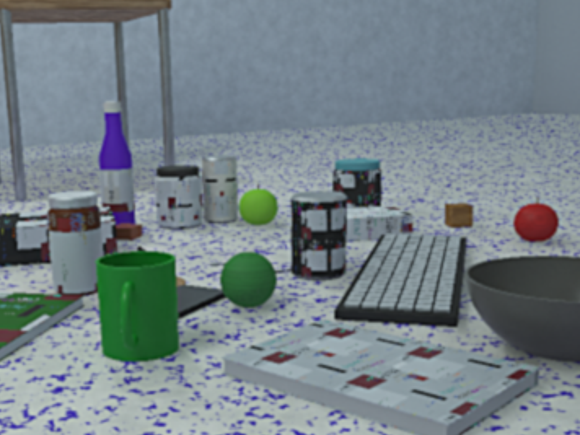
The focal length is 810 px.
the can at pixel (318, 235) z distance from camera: 1.065 meters.
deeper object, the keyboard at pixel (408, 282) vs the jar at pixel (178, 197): The jar.
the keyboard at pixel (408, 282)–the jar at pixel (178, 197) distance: 0.577 meters.
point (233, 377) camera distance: 0.727 meters.
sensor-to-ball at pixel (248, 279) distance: 0.918 meters.
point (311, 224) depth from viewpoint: 1.063 meters.
